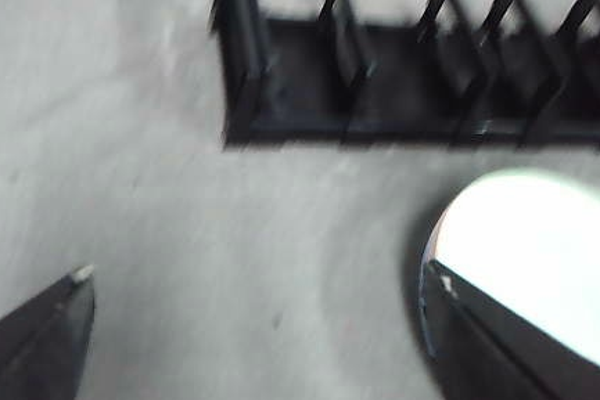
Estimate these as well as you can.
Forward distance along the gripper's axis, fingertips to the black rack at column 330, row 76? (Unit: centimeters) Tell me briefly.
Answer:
Still 36.0 centimeters.
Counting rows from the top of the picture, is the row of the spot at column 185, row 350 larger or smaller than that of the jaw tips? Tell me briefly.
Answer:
The row number is larger for the spot at column 185, row 350.
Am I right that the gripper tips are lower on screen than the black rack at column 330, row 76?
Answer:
Yes.
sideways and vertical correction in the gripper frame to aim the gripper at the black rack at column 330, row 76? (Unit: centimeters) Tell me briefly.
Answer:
It's 5.3 centimeters to the right and 5.7 centimeters down.
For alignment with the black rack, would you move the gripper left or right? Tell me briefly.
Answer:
That's right.
